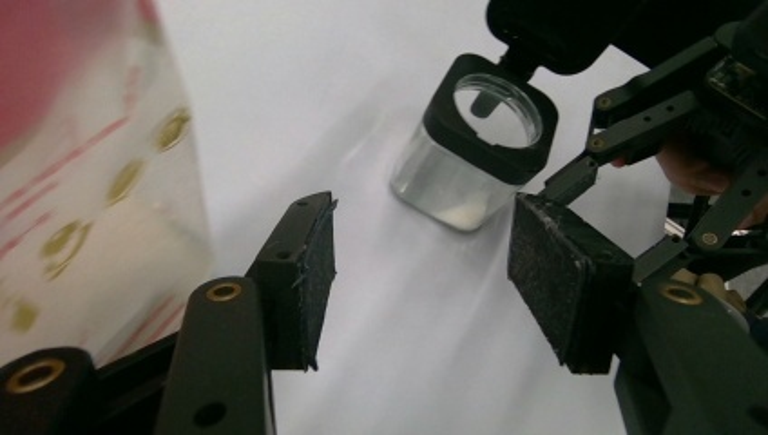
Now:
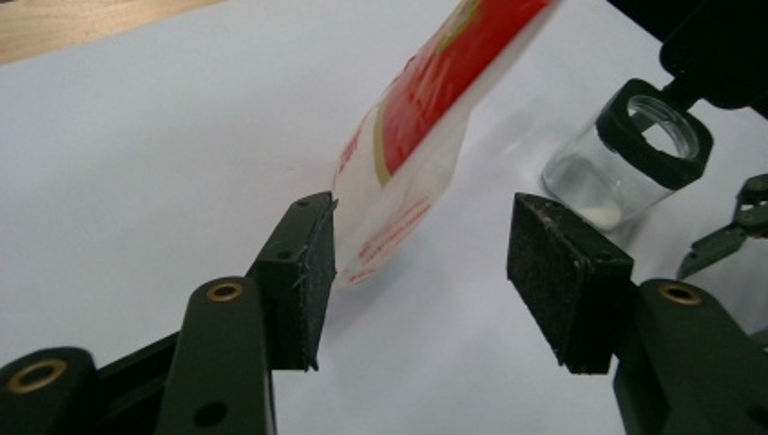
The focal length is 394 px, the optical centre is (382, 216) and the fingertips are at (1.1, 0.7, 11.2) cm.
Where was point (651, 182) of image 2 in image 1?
[494, 180]
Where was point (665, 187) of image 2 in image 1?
[510, 184]
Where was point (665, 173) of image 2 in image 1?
[506, 169]
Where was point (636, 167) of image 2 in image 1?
[477, 166]
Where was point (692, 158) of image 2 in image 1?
[535, 144]
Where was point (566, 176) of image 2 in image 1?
[418, 179]
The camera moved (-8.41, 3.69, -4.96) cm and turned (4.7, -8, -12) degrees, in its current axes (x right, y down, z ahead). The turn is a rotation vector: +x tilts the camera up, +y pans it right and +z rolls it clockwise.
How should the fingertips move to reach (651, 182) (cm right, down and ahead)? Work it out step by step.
Same point in image 1: (494, 180)
Lens distortion: small
With the camera's turn undone = (494, 180) rotated by (-4.7, 8, 12) degrees = (558, 242)
Shift in x = 558 - 651 = -93 px
Pixels from centre = 558 - 382 = 176 px
Depth = (focal length · move right - pixels from centre · move ahead) / shift = (394 · (-8.41) - 176 · (-4.96)) / (-93) = (-3313.54 - (-872.96)) / (-93) = -2440.58 / (-93) = 26.2 cm
Right of the camera ≈ 18.1 cm
Down from the camera ≈ -2.3 cm
From the fingertips = (right, down, depth) - fingertips = (18.1, -2.3, 26.2) - (1.1, 0.7, 11.2) = (17.0, -3.0, 15.0) cm
Would closing now pinch that exact spot? no
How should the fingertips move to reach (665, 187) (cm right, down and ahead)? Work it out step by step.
Same point in image 1: (510, 184)
Lens distortion: small
With the camera's turn undone = (510, 184) rotated by (-4.7, 8, 12) degrees = (574, 250)
Shift in x = 574 - 665 = -91 px
Pixels from centre = 574 - 382 = 192 px
Depth = (focal length · move right - pixels from centre · move ahead) / shift = (394 · (-8.41) - 192 · (-4.96)) / (-91) = (-3313.54 - (-952.32)) / (-91) = -2361.22 / (-91) = 25.9 cm
Right of the camera ≈ 18.9 cm
Down from the camera ≈ -1.9 cm
From the fingertips = (right, down, depth) - fingertips = (18.9, -1.9, 25.9) - (1.1, 0.7, 11.2) = (17.8, -2.6, 14.7) cm
Would closing now pinch that exact spot? no
